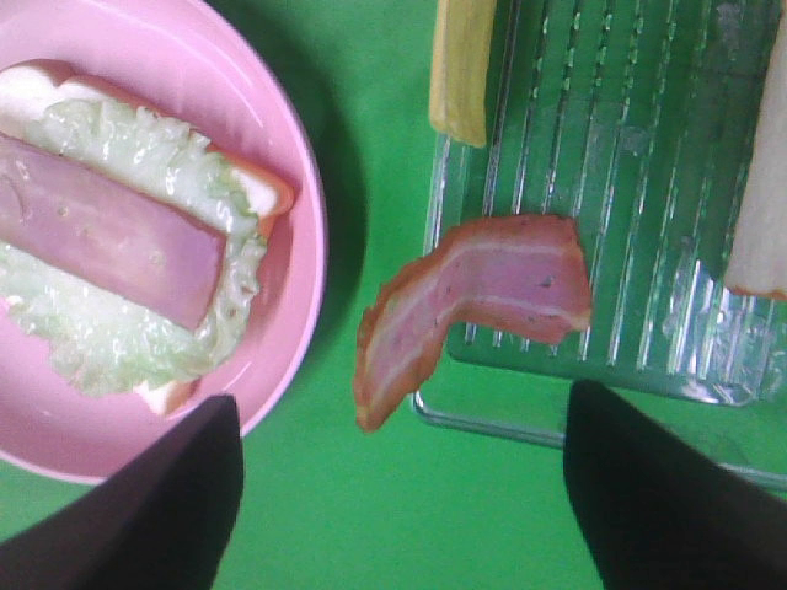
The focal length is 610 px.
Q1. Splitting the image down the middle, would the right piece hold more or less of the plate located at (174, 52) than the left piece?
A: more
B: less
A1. B

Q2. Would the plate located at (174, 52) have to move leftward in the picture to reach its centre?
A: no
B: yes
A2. A

